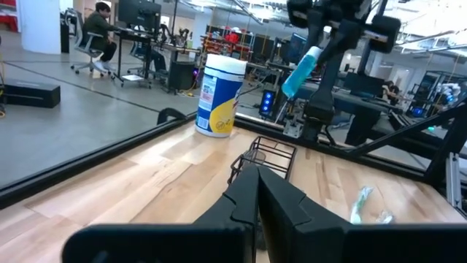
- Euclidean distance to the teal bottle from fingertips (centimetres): 32.2
